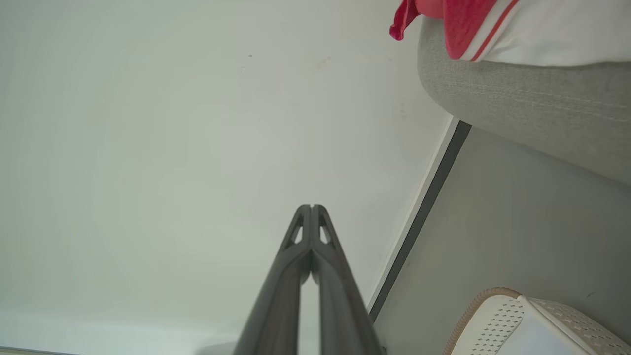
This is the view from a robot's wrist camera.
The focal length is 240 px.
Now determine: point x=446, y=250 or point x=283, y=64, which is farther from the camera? point x=446, y=250
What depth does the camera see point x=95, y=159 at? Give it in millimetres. 611
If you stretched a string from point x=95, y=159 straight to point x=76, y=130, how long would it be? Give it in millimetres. 77
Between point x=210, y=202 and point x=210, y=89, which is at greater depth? point x=210, y=202
